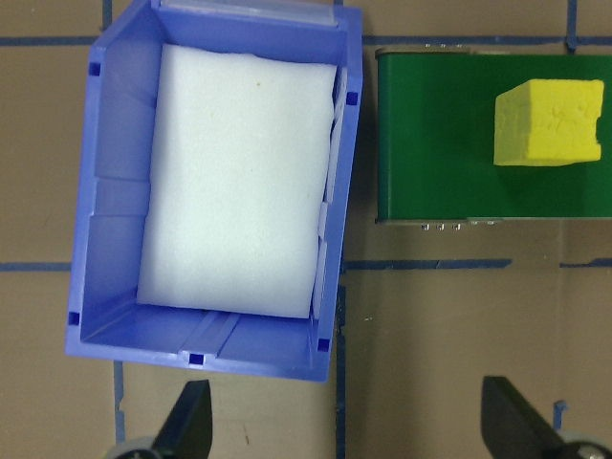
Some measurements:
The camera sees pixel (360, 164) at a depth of 46.4 cm.
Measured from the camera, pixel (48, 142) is 46.3 cm away.
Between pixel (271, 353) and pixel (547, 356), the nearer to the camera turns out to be pixel (271, 353).
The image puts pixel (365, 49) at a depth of 45.9 cm.
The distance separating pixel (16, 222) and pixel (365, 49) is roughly 41.1 cm.
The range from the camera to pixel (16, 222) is 46.9 cm.
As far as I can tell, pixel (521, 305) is 47.4 cm from the camera.
